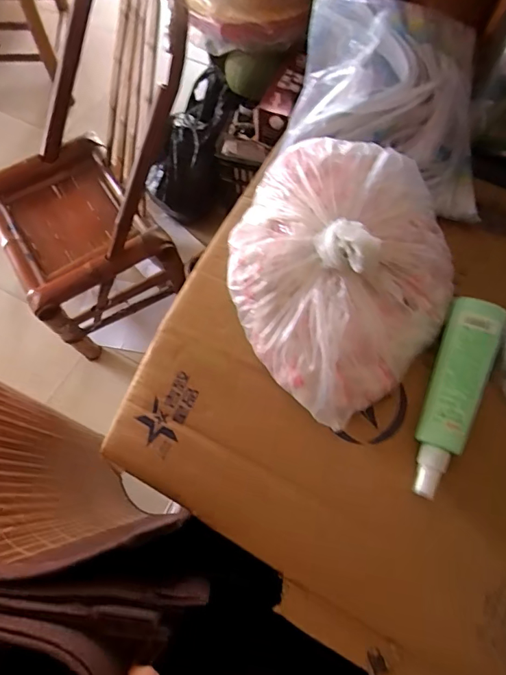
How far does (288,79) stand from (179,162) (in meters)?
0.388

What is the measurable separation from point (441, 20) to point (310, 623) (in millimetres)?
668

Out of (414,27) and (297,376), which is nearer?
(297,376)

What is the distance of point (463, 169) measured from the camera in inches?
19.08

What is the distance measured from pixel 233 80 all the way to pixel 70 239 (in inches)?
24.78

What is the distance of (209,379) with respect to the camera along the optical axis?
1.384 feet

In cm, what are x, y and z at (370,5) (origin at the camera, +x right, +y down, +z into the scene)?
(14.3, -40.3, 53.1)

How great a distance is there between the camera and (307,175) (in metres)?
0.389

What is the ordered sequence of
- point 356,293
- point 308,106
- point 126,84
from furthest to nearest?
point 126,84 > point 308,106 > point 356,293

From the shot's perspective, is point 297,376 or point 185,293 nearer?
point 297,376

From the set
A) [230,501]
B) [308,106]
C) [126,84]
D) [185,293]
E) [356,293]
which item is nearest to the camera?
[356,293]

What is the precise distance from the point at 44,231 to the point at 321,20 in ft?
2.508

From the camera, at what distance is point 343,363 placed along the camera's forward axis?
1.196ft

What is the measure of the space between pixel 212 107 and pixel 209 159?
168 mm

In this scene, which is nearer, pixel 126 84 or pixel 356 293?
pixel 356 293

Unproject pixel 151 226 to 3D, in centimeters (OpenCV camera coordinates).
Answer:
(-22.6, -24.8, 97.9)

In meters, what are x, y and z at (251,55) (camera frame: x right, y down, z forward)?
(-0.004, -0.737, 1.144)

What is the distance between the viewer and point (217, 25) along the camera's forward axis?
1130 mm

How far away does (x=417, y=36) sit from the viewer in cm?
54.6

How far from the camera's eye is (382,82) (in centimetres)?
50.1

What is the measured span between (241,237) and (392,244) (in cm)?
13.4

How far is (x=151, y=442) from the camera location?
0.421m

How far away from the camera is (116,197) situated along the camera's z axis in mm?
1042
